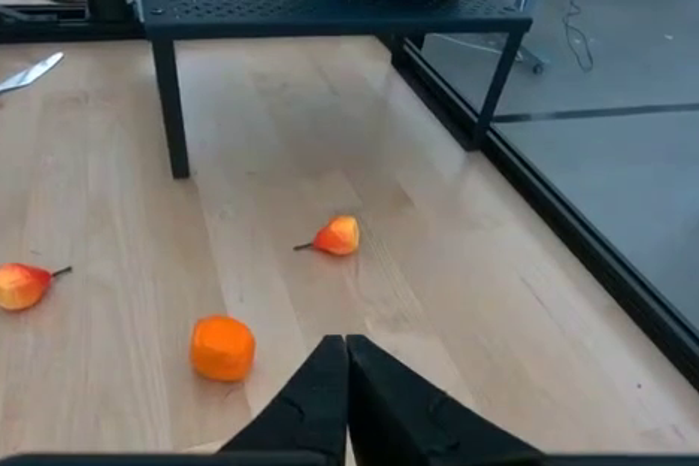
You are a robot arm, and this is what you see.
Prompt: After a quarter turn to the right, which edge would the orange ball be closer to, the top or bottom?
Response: top

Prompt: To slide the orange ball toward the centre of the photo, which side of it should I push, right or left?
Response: left

